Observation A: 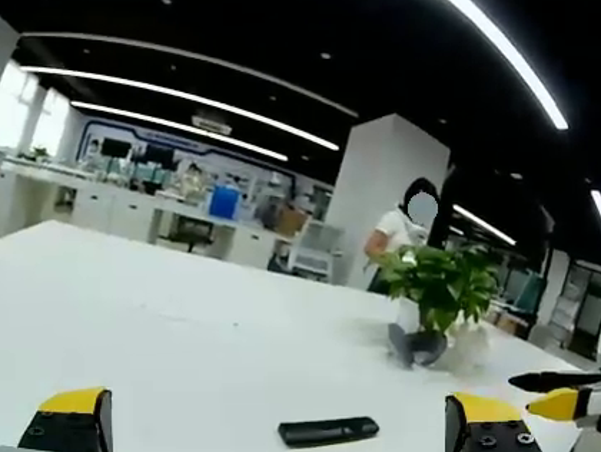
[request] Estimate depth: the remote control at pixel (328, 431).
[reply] 0.32 meters
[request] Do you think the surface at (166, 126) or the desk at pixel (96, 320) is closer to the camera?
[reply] the desk at pixel (96, 320)
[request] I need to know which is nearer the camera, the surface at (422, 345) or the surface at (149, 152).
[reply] the surface at (422, 345)
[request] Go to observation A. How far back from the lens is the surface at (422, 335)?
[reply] 0.72 meters
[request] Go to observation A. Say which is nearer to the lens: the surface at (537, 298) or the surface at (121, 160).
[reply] the surface at (537, 298)
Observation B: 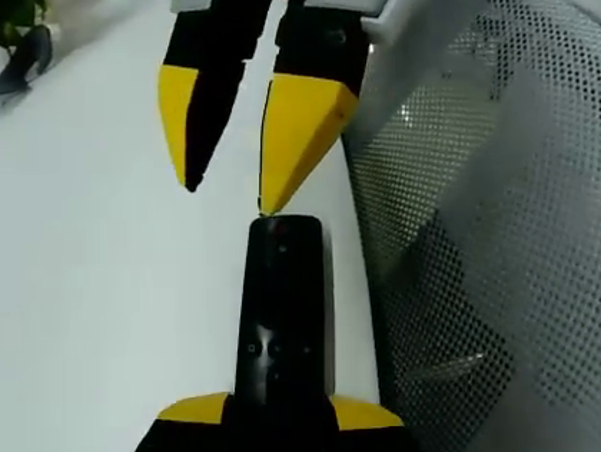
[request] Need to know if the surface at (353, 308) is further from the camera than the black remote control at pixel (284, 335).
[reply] yes
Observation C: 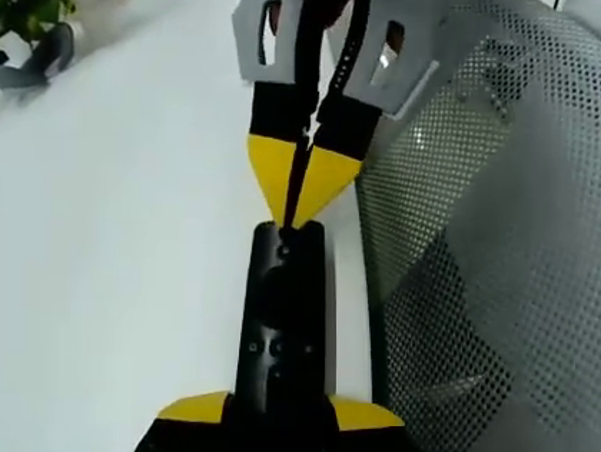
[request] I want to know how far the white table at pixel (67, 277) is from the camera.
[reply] 0.15 meters
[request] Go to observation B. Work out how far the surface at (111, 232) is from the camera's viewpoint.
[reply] 0.16 meters
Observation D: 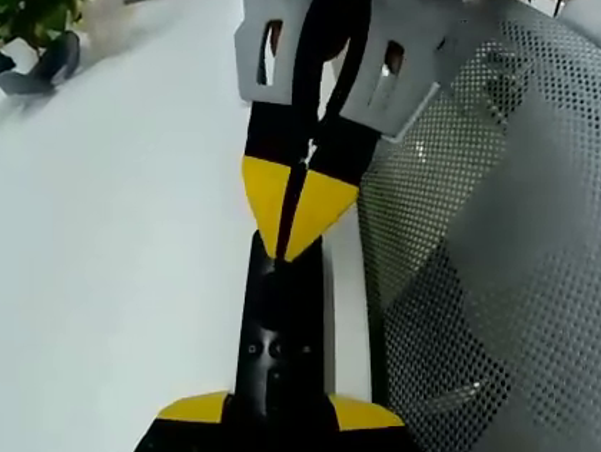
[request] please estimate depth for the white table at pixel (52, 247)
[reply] 0.16 meters
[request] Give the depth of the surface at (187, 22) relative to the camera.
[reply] 0.53 meters
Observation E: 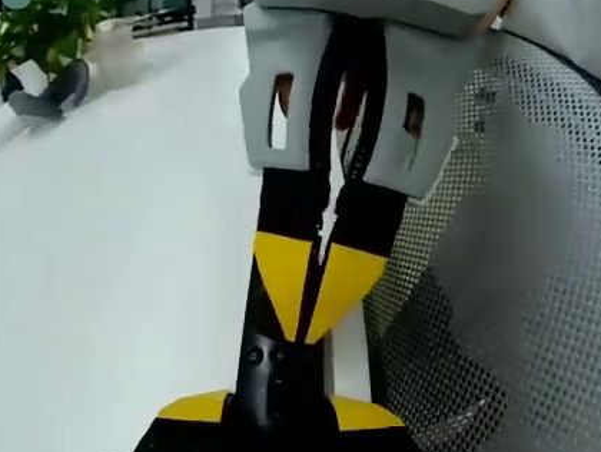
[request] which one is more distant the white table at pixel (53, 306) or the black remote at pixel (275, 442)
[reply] the white table
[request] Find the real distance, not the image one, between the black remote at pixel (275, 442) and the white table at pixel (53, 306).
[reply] 0.16 meters
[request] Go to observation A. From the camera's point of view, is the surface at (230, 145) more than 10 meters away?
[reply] no
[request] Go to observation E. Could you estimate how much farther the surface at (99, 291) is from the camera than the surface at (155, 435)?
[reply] 0.09 meters
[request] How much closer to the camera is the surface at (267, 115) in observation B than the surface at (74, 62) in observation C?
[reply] 0.29 meters
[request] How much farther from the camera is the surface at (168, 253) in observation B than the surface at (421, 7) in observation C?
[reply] 0.08 meters
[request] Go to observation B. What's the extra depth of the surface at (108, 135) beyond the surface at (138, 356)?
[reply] 0.09 meters
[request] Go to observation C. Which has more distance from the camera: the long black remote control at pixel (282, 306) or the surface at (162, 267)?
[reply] the surface at (162, 267)
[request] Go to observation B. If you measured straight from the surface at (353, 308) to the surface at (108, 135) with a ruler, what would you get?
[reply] 0.23 meters
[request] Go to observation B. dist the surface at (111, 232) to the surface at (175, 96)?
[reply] 0.11 meters
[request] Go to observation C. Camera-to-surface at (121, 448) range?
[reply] 0.10 meters
